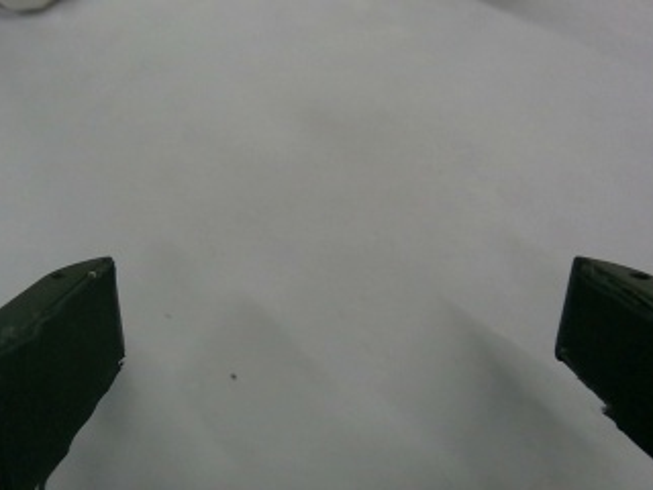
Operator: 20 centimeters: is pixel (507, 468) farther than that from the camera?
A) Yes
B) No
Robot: B)
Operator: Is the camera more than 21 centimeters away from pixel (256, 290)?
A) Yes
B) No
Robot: B)
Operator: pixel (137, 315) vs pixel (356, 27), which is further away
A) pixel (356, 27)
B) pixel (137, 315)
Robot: A)
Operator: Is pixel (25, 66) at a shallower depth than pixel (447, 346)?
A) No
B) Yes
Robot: A)
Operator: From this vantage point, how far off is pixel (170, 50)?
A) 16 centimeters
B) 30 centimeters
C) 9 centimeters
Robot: A)
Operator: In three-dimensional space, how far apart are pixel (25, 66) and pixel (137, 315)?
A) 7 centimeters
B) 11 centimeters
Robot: B)
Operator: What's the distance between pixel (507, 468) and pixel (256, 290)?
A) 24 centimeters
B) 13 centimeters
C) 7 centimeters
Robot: C)
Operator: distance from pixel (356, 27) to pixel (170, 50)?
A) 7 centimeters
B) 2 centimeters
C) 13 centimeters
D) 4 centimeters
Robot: A)
